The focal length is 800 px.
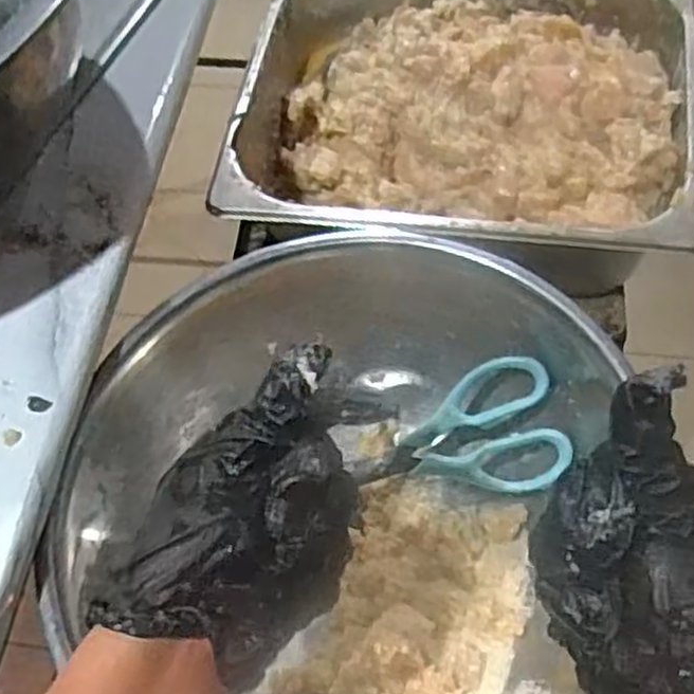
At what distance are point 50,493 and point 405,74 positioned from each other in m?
0.394

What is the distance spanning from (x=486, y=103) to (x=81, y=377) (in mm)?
341

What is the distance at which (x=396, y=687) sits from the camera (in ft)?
1.429

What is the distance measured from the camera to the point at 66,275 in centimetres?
45.6

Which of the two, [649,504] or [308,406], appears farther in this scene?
[308,406]

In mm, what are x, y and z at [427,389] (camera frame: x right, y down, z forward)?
(54, 28, 527)

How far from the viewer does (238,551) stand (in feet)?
0.939

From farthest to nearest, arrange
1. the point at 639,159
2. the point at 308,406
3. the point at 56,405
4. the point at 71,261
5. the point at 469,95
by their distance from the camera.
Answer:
the point at 469,95
the point at 639,159
the point at 71,261
the point at 56,405
the point at 308,406

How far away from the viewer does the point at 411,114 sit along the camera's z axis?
0.601 meters

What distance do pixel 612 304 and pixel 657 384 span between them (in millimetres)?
306

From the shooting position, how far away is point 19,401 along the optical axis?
0.413m

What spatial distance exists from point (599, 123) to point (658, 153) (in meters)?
0.049

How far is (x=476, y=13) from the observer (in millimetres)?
621

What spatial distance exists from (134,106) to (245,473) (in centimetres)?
30.7

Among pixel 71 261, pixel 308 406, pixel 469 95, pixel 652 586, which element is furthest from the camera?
pixel 469 95

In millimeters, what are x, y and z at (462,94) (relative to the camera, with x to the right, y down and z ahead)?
(84, -182, 580)

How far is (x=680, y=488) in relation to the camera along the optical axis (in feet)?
0.918

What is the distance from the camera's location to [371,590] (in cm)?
47.7

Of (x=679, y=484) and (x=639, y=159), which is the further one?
(x=639, y=159)

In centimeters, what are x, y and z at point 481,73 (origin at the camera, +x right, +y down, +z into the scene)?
(9.8, -19.8, 58.3)

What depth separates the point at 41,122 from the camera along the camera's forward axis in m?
0.464

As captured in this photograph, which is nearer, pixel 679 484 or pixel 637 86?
pixel 679 484

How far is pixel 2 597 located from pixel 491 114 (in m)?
0.434
